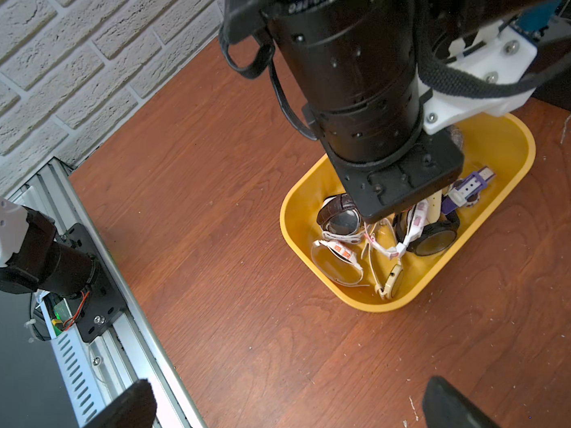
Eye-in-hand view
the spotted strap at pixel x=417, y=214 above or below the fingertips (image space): above
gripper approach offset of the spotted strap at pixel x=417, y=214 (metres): 0.194
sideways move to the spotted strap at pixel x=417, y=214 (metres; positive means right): +0.123
